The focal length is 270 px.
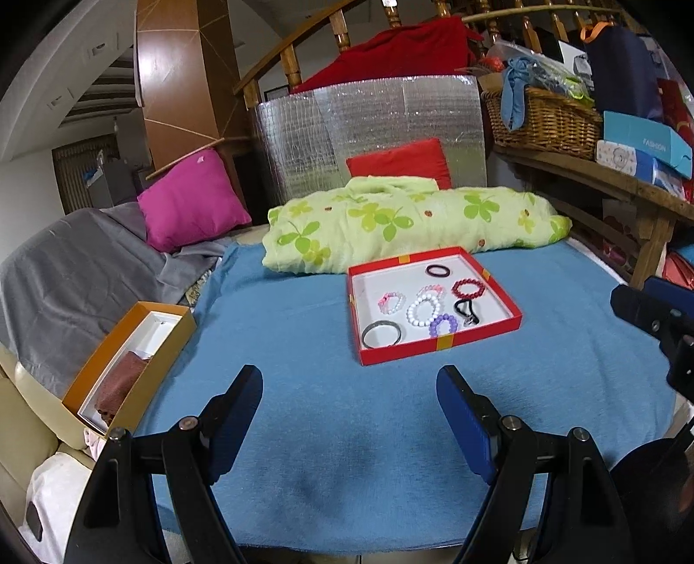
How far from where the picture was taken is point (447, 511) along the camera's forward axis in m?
0.184

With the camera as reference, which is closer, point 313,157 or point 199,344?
point 199,344

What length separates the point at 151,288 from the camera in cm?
64.7

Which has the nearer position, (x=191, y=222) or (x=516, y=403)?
(x=516, y=403)

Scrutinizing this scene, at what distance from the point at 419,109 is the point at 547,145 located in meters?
0.560

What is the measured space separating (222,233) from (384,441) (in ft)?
2.741

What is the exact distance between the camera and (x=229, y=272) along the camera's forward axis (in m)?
0.716

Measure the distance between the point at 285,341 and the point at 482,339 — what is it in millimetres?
329

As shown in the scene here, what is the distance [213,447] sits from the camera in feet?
0.203

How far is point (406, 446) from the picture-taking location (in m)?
0.260

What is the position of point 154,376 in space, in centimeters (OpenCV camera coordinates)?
(-37.7, 17.8, 40.1)

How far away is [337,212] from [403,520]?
626 mm

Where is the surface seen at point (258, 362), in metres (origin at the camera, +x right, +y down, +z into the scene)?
(-0.150, 0.136, 0.423)

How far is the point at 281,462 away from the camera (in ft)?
0.876

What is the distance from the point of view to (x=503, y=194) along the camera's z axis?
59.0 centimetres

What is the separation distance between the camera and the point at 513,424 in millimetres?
66

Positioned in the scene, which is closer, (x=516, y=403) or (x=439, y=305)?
(x=516, y=403)

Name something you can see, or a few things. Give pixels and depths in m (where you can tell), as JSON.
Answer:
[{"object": "green floral quilt", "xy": [409, 225], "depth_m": 0.589}, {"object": "pink cushion", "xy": [191, 201], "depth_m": 0.781}, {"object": "orange box", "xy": [129, 361], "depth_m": 0.408}, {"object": "red tray", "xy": [438, 345], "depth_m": 0.363}, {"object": "black clip", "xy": [467, 313], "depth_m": 0.419}, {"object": "grey bangle", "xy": [381, 334]}]
